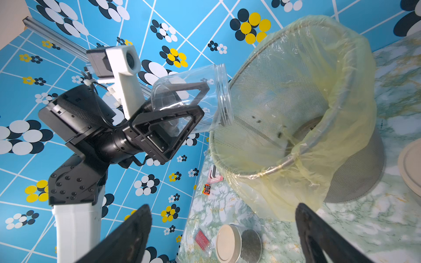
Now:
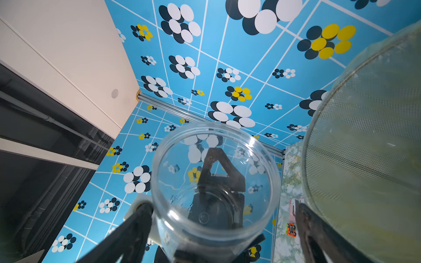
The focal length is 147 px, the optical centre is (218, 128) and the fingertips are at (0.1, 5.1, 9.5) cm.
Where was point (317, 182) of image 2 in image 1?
[221, 135]
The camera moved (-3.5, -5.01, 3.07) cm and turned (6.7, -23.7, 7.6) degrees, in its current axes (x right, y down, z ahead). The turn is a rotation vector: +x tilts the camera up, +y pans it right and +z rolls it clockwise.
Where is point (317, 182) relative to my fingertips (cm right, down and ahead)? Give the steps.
Same point in image 1: (221, 135)
Lens distortion: small, but non-square pixels can throw off triangulation
Depth by eye ≈ 26.8 cm
Right of the camera ≈ 18.0 cm
Down from the camera ≈ 9.2 cm
From the fingertips = (right, down, depth) - fingertips = (18.0, 9.2, 26.8) - (0.1, 5.1, 9.5) = (17.9, 4.1, 17.3) cm
If I closed now, would that point be between the fingertips? no
